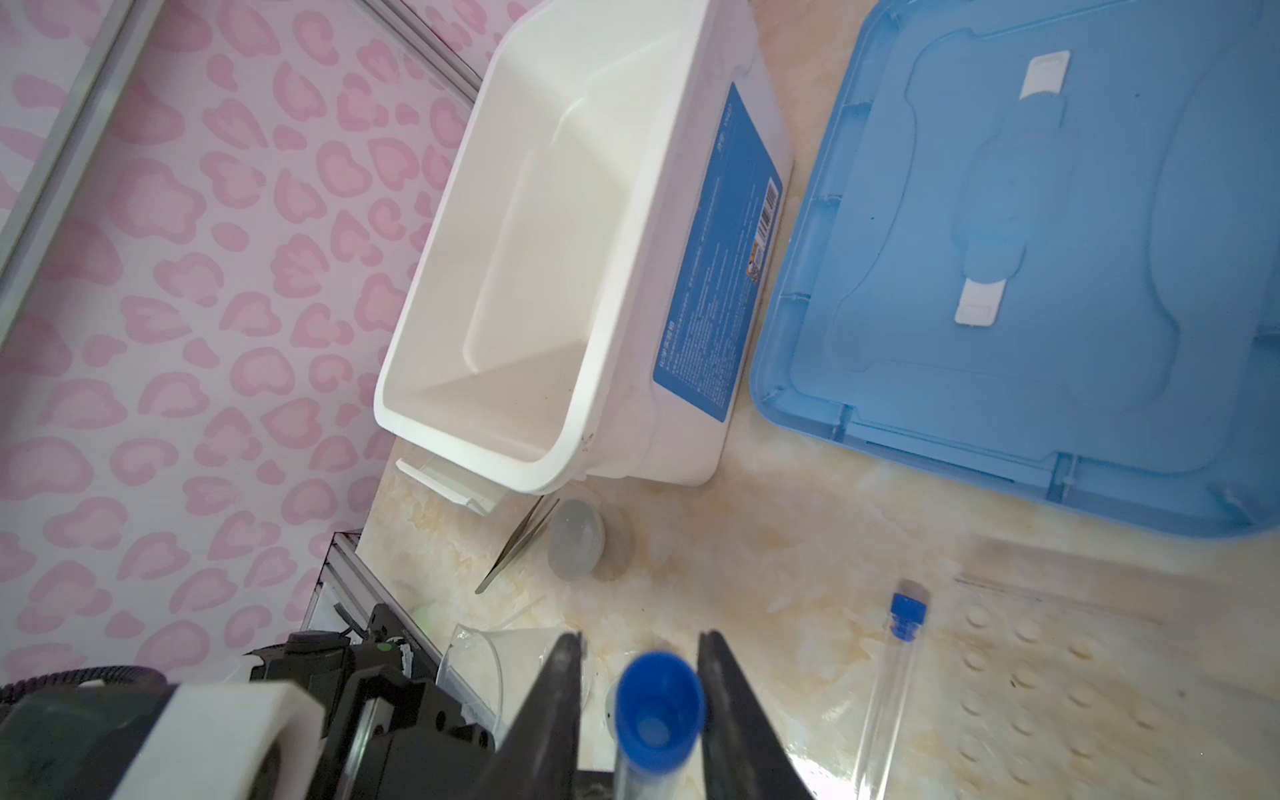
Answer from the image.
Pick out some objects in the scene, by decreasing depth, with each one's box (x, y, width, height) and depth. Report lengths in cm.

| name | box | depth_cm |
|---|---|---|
| white plastic bin | [375, 0, 417, 493] | 45.4 |
| small gray cap | [547, 499, 58, 82] | 39.0 |
| blue plastic lid | [750, 0, 530, 537] | 25.1 |
| blue plastic lid | [890, 593, 37, 49] | 23.7 |
| blue plastic lid | [615, 651, 91, 124] | 8.0 |

